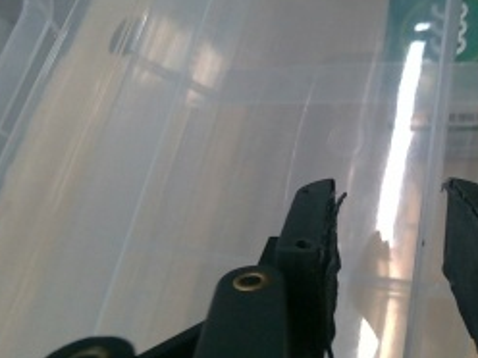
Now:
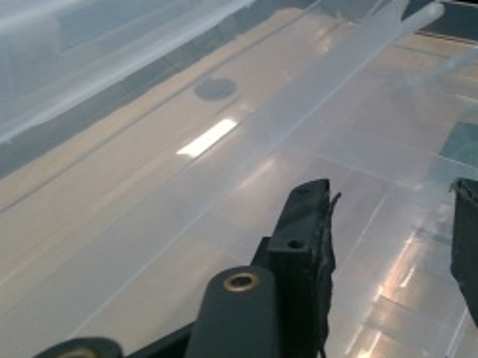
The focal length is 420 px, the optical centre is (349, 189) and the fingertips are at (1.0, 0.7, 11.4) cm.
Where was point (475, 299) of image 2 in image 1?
[464, 298]
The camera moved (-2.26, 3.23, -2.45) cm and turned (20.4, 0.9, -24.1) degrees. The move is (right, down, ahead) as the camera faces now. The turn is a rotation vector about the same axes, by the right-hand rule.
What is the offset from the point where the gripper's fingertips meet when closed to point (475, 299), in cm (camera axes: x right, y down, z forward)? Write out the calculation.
In image 1: (464, 298)
Lens distortion: small
With the camera's turn undone = (464, 298) rotated by (-20.4, -0.9, 24.1) degrees = (379, 525)
Disparity in y = 525 − 299 = 226 px
Pixels from centre = 525 − 189 = 336 px
Depth = (focal length × move down − pixels from centre × move ahead) / disparity = (420 × 3.23 − 336 × (-2.45)) / 226 = (1356.6 − (-823.2)) / 226 = 2179.8 / 226 = 9.6 cm
Right of the camera = (x − centre x) × depth / focal length = (475 − 349) × 9.6 / 420 = 2.9 cm
Down from the camera = (y − centre y) × depth / focal length = (299 − 189) × 9.6 / 420 = 2.5 cm
Offset = (right, down, depth) − fingertips = (2.9, 2.5, 9.6) − (1.0, 0.7, 11.4) = (1.9, 1.8, -1.8) cm
Between the fingers? maybe
